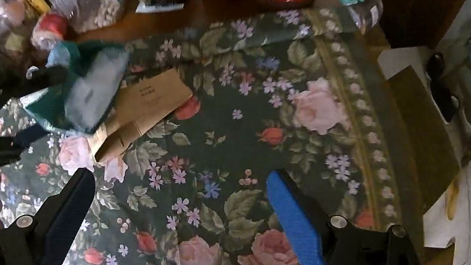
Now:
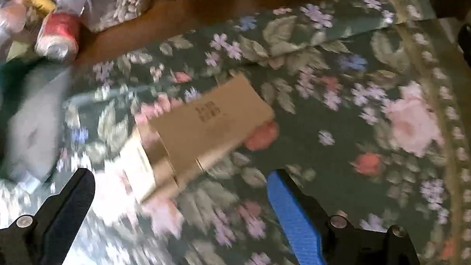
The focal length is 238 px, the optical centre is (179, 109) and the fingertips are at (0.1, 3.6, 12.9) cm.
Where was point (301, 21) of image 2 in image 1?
[228, 32]
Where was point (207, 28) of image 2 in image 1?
[160, 35]
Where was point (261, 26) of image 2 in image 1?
[199, 35]
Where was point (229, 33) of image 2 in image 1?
[175, 39]
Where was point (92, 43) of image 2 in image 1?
[74, 40]
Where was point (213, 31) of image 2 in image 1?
[164, 37]
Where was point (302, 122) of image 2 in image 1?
[219, 102]
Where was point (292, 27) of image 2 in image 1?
[221, 36]
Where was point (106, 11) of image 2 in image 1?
[89, 17]
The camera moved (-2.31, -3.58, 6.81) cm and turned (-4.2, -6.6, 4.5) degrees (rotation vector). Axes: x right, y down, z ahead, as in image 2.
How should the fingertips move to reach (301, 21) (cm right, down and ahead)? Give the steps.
Match in image 1: (228, 32)
Lens distortion: too large to triangulate
Depth: about 16.0 cm
Right of the camera: about 9.5 cm
Down from the camera: about -6.9 cm
Offset = (right, down, depth) - fingertips = (9.5, -6.9, 16.0) - (0.1, 3.6, 12.9) = (9.4, -10.5, 3.1) cm
Is that point where the fingertips would close? no
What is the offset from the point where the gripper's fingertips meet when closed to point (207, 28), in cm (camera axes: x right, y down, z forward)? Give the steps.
Match in image 1: (160, 35)
Lens distortion: too large to triangulate
Depth: about 19.6 cm
Right of the camera: about 2.4 cm
Down from the camera: about -6.9 cm
Offset = (right, down, depth) - fingertips = (2.4, -6.9, 19.6) - (0.1, 3.6, 12.9) = (2.3, -10.5, 6.7) cm
Is that point where the fingertips would close? no
